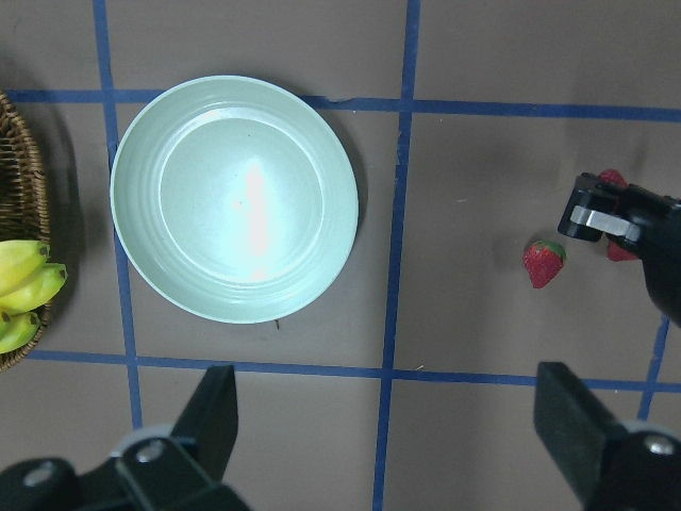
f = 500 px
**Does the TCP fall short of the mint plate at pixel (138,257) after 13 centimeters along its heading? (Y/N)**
Y.

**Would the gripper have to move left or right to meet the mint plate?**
left

